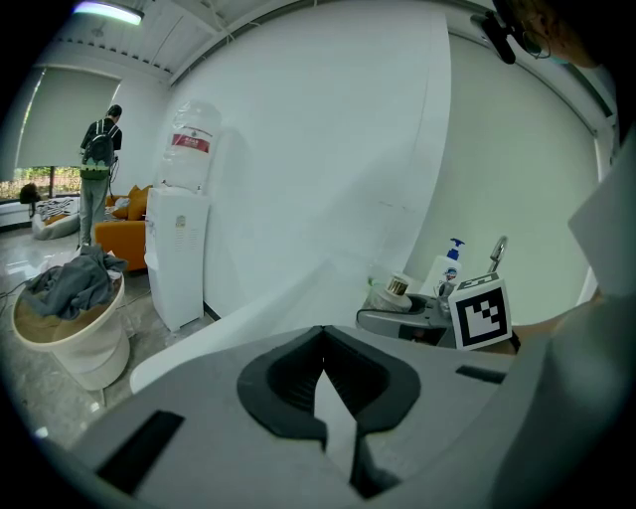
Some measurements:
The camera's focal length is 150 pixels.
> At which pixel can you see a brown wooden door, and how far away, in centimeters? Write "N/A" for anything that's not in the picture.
N/A
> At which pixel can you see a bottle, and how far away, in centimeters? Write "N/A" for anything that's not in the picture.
x=395, y=291, 20.1 centimetres
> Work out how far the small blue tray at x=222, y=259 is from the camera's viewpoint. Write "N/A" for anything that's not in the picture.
N/A
